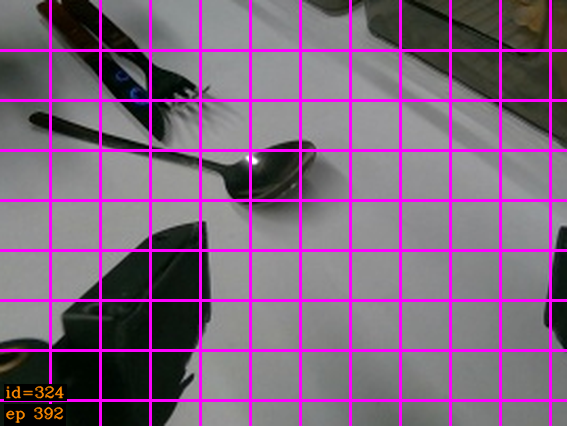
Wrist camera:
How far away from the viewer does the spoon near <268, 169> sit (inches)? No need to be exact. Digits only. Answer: 8
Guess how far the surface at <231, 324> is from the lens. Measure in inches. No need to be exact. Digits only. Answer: 7
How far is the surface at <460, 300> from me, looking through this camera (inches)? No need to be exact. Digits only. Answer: 6
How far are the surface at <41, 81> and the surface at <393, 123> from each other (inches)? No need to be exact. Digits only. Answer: 9
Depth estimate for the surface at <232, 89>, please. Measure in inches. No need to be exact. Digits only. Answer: 10
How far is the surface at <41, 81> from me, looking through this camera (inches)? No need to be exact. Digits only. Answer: 12
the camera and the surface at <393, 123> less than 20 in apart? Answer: yes
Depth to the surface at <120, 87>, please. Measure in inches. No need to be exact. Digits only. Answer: 11
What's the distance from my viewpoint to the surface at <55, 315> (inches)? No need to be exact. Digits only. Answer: 8
